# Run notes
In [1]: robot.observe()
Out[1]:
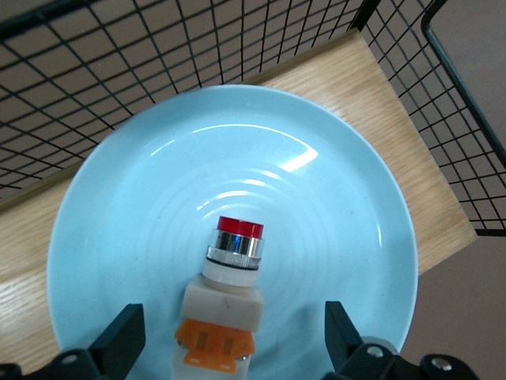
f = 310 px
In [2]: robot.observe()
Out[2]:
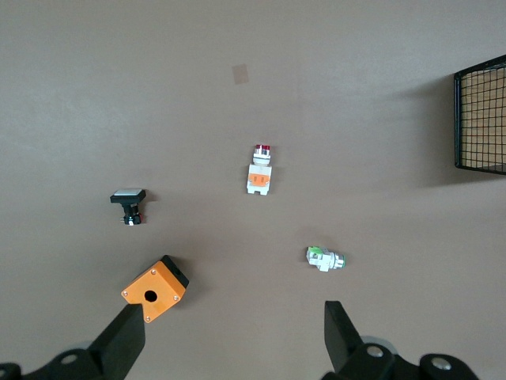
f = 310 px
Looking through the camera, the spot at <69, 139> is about 529 millimeters away.
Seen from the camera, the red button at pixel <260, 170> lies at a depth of 503 millimeters.
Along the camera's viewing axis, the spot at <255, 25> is 486 millimeters out.
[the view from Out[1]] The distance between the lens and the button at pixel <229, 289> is 162 millimeters.
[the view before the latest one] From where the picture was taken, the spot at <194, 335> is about 149 millimeters away.
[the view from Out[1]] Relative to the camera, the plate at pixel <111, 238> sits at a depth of 172 millimeters.
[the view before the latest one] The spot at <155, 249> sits 178 millimeters from the camera.
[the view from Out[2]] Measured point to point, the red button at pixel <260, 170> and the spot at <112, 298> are 379 millimeters apart.
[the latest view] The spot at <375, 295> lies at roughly 567 millimeters from the camera.
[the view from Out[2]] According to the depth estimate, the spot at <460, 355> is 585 millimeters from the camera.
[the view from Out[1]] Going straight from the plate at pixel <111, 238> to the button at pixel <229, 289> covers 73 millimeters.
